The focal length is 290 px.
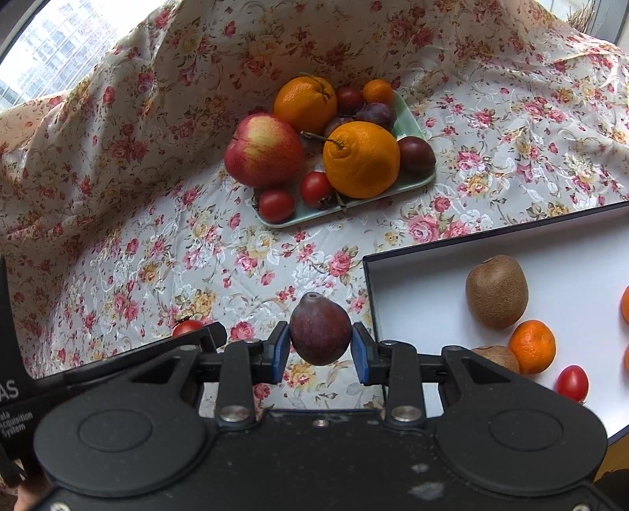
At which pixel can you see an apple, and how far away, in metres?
[264, 150], 0.237 metres

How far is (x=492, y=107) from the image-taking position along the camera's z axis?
0.273 m

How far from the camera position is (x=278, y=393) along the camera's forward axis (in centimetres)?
23.7

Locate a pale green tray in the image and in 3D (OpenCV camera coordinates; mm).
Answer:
(425, 181), at (95, -71, 254)

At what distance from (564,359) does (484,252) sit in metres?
0.127

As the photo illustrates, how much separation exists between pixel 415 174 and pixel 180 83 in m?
0.265

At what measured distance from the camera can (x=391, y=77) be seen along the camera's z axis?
29.2 centimetres

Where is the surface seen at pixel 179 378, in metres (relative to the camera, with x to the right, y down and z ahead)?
(-0.038, 0.032, 0.067)

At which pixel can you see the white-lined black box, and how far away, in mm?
(432, 283), 232 mm

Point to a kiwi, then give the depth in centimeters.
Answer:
[496,290], 18.0 centimeters

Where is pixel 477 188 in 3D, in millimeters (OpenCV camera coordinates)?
(147, -67, 247)

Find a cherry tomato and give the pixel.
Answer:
[572, 383]

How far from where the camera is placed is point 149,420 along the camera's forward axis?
0.047m

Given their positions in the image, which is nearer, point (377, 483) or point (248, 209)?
point (377, 483)

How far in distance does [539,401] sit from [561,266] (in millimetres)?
229

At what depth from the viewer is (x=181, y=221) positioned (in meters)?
0.317

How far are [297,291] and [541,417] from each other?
9.01 inches

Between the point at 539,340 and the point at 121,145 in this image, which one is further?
the point at 121,145

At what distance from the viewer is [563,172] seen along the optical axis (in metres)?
0.226

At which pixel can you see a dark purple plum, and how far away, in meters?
[320,330], 0.121 meters

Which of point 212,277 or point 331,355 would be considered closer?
point 331,355

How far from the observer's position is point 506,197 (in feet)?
0.778

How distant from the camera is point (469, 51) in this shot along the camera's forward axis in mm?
280
